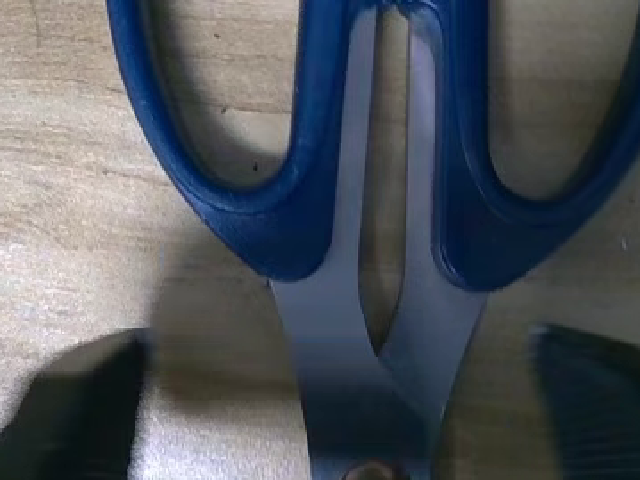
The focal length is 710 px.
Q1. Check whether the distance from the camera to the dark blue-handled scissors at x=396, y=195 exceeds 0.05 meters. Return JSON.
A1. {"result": true}

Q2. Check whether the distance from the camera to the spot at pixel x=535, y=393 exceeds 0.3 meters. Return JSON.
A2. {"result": false}

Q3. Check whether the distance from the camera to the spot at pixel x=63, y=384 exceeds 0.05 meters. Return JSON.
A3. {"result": true}

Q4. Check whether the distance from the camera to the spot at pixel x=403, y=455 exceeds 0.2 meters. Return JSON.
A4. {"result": false}

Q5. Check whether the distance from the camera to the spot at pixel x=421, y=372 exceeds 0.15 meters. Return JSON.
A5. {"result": false}

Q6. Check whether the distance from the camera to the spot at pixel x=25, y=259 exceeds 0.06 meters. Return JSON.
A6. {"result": true}

